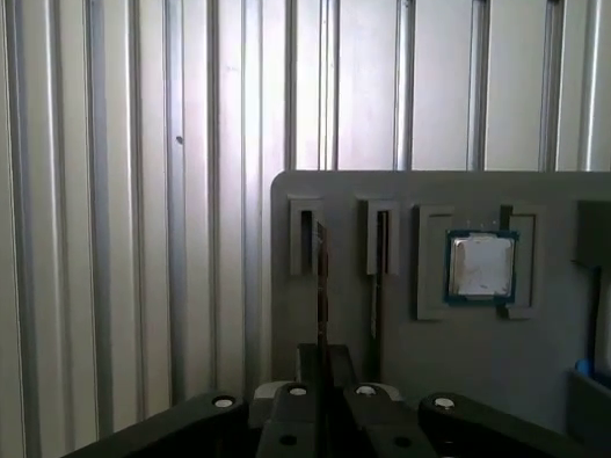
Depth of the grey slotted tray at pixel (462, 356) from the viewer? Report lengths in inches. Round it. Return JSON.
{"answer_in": 10}
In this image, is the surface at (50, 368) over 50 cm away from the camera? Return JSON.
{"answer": false}
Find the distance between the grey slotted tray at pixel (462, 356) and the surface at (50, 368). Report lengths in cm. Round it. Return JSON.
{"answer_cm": 22}
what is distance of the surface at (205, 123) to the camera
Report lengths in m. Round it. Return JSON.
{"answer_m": 0.23}
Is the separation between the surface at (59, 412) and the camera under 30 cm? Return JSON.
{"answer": true}
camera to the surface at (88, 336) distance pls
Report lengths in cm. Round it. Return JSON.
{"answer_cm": 24}
